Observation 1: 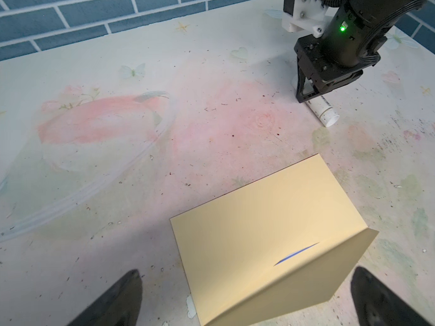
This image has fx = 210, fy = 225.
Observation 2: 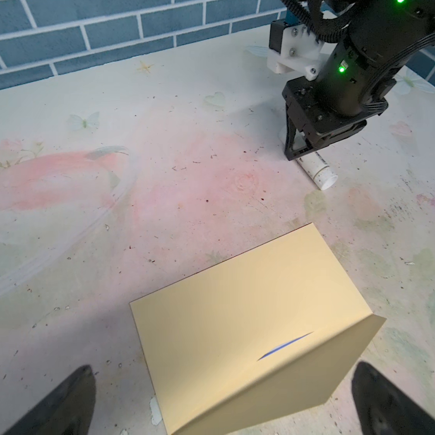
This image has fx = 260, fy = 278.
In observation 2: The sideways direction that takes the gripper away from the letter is left.
